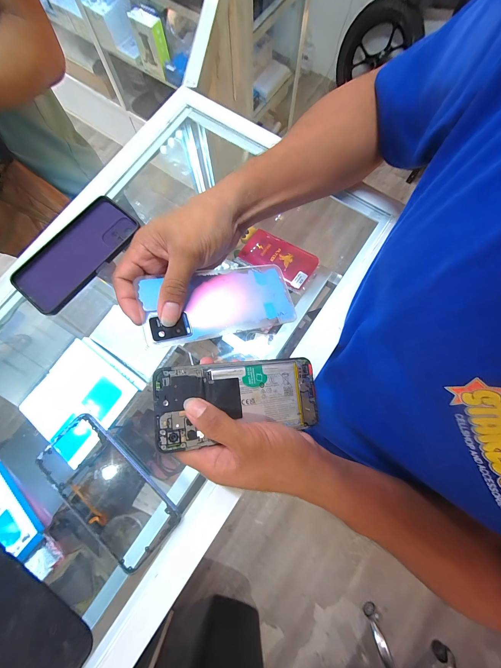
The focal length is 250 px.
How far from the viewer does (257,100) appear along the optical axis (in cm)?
101.5

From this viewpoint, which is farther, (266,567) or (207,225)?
(266,567)

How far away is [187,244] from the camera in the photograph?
211 mm

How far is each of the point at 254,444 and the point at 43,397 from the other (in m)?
0.48

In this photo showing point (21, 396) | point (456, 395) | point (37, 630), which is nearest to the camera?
point (456, 395)

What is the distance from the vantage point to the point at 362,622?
1103mm

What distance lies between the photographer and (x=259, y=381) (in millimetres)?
243

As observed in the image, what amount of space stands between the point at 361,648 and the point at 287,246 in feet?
5.75

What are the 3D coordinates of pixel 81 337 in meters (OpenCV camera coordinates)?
(-0.344, 0.008, 0.502)

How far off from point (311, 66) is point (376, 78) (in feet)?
7.13

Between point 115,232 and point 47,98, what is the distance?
36.9 centimetres

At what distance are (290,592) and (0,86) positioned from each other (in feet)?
5.89

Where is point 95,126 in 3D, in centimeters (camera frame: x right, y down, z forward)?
(-99.3, -132.3, 164.3)

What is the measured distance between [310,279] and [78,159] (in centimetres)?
57.3

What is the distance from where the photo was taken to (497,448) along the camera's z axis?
0.15 metres

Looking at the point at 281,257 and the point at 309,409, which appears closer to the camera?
the point at 309,409

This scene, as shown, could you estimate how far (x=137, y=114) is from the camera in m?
1.31

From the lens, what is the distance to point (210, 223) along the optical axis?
219mm

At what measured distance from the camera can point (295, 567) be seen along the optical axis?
45.21 inches

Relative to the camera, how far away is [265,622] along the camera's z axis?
1.08 m

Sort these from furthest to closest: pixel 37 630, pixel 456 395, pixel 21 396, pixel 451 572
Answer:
1. pixel 21 396
2. pixel 37 630
3. pixel 451 572
4. pixel 456 395

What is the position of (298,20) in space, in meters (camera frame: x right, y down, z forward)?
(0.286, -1.859, 1.558)

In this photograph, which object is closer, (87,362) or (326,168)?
(326,168)
